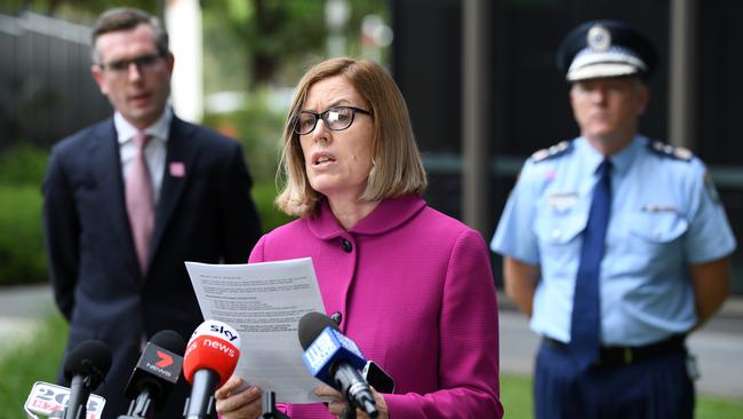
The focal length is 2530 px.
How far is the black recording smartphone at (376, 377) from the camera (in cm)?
526.6
